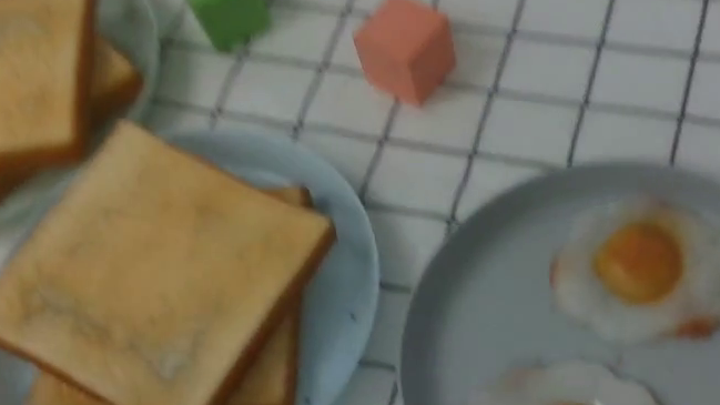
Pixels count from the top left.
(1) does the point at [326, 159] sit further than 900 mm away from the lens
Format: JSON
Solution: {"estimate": false}
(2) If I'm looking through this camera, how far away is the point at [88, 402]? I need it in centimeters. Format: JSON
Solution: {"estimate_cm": 45.7}
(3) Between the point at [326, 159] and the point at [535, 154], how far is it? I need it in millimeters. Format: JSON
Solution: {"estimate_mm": 109}
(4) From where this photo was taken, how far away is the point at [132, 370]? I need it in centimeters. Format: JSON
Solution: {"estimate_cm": 43.1}
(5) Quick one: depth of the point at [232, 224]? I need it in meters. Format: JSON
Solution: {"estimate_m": 0.460}
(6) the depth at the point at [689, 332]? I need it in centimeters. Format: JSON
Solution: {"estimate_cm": 41.9}
